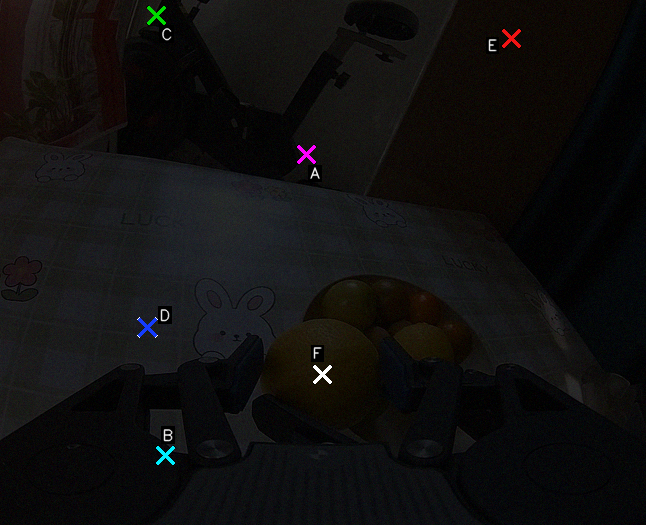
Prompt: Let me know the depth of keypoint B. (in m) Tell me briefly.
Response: About 0.055 m.

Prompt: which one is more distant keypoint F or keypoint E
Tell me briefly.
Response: Keypoint E, it's more distant.

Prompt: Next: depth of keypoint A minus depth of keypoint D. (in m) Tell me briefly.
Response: Something like 1.130 m.

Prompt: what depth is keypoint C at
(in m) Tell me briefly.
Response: Close to 0.837 m.

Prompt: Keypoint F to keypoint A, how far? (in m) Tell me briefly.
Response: Roughly 1.334 m in a straight line.

